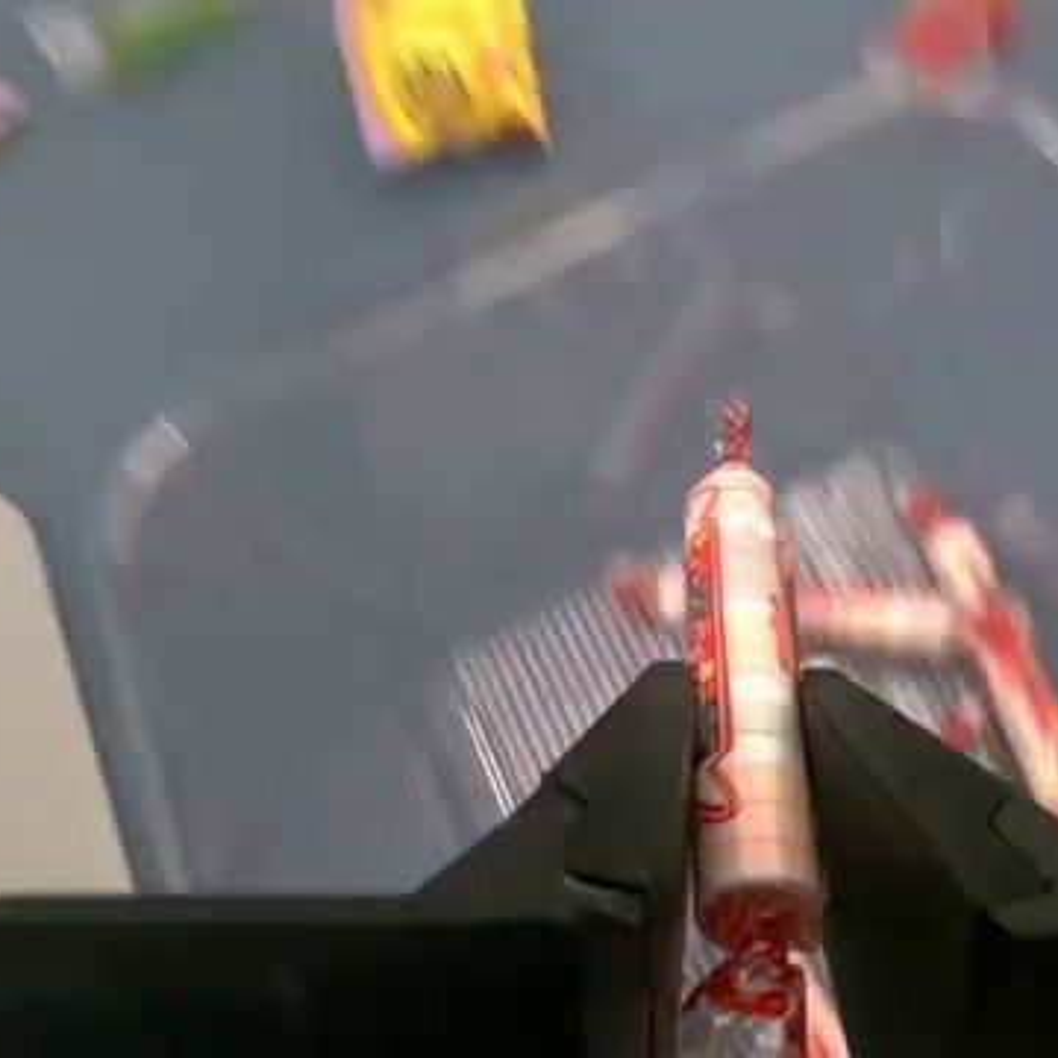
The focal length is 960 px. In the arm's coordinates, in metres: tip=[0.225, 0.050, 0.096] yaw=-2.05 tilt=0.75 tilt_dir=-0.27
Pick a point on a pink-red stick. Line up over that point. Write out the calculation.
Pink-red stick: pixel (730, 636)
Where the gripper would land: (758, 696)
Gap right in the image ≈ -0.002 m
Gap up in the image ≈ 0.006 m
Image right, in the arm's axes = (cos(yaw), sin(yaw)) = (cos(-2.05), sin(-2.05)) = (-0.461, -0.887)
Image up, in the arm's axes = (-sin(yaw), cos(yaw)) = (0.887, -0.461)
Move = gap right × image right + gap up × image up = -0.002 × (-0.461, -0.887) + 0.006 × (0.887, -0.461) = (0.006, -0.001) m
Target = tip + move = (0.225, 0.050) + (0.006, -0.001) = (0.231, 0.049) m
Length of the move = √(0.006² + (-0.001)²) = 0.006 m
Already lined up (within 0.02 m)? 0.006 < 0.02, so yes
